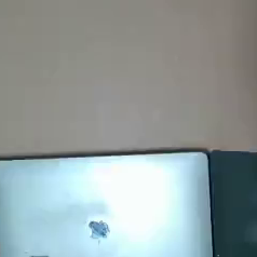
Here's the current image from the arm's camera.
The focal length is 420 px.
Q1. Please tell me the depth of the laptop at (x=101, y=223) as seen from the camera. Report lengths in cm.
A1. 58.9

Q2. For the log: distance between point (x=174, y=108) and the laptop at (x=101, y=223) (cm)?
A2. 18.8

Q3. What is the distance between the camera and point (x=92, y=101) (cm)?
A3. 57.3

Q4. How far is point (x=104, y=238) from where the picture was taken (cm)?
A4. 59.2

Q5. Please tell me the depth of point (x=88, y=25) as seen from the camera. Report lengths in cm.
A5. 55.6

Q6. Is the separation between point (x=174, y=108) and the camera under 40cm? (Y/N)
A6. N

